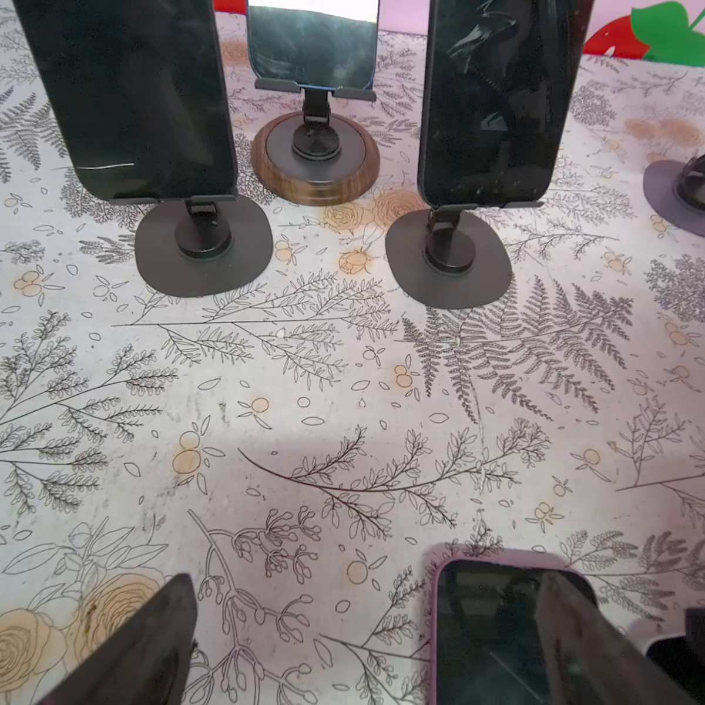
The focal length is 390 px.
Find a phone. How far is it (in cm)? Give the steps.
Pixel: (128, 57)
Endpoints: (51, 103), (225, 88)
Apparent size = √((225 − 51)² + (103 − 88)²) = 175 px
Physical size ≈ 7.1 cm
Depth = focal length × physical size ÷ apparent size = 390 × 7.1 ÷ 175 = 15.8 cm
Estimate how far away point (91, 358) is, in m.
0.210
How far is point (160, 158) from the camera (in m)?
0.184
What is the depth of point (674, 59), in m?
0.450
